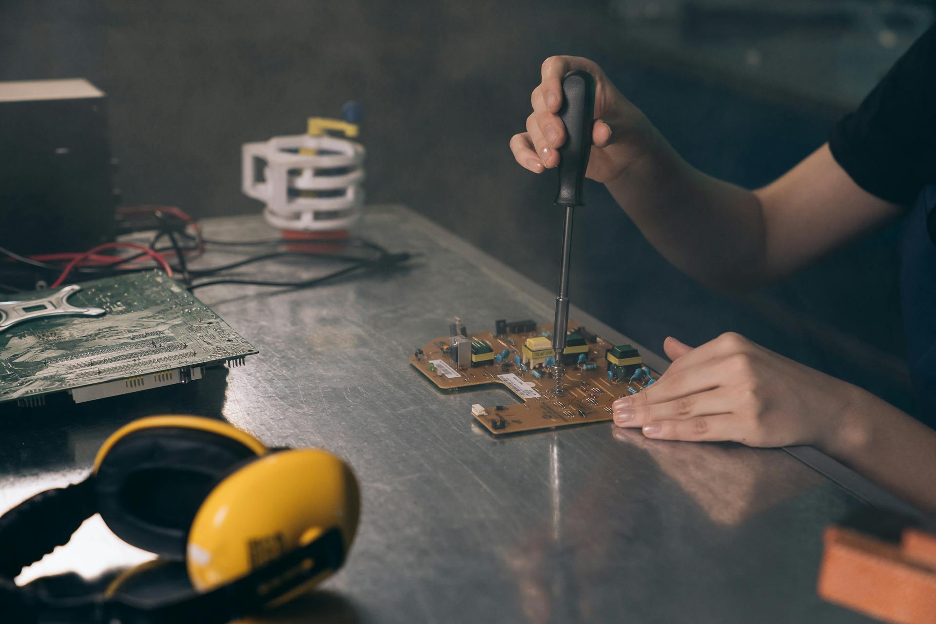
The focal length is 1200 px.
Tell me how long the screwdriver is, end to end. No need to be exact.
9 in or so.
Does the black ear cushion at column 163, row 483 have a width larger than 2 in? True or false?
True
